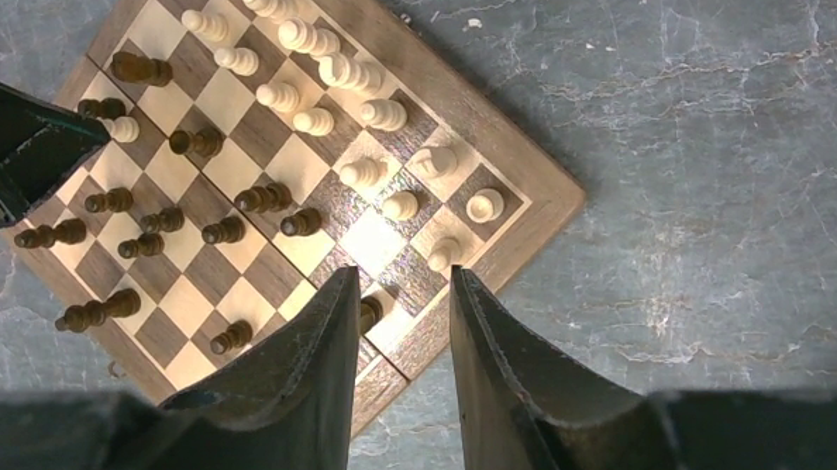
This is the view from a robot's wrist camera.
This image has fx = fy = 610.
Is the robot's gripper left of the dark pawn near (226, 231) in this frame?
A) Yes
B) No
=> B
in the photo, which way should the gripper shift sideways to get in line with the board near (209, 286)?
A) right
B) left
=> B
